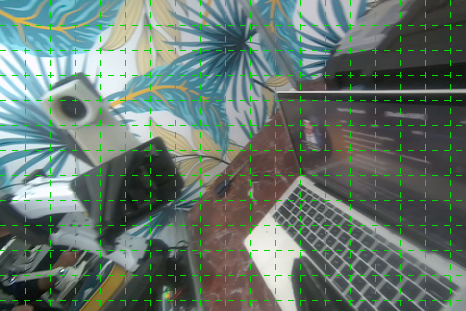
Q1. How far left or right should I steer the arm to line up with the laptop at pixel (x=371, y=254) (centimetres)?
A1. 21.9 to the right

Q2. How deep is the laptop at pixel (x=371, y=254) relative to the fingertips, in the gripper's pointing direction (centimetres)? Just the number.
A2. 13.7

